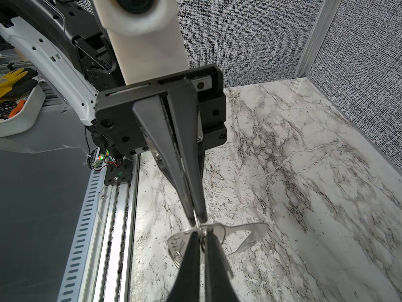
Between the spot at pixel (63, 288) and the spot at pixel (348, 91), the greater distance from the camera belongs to the spot at pixel (348, 91).
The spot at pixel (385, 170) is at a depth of 0.456 m.
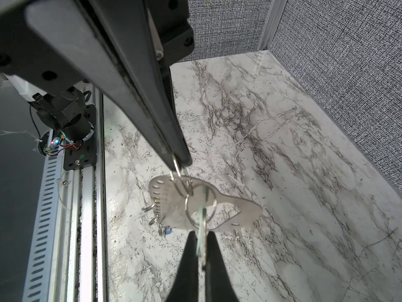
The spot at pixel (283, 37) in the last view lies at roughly 0.699 m from the camera.
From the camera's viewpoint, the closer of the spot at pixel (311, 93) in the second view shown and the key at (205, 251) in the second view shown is the key at (205, 251) in the second view shown.
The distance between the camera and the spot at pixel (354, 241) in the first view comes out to 0.364 m.
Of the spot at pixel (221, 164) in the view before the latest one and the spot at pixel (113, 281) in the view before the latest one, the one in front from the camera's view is the spot at pixel (113, 281) in the view before the latest one.
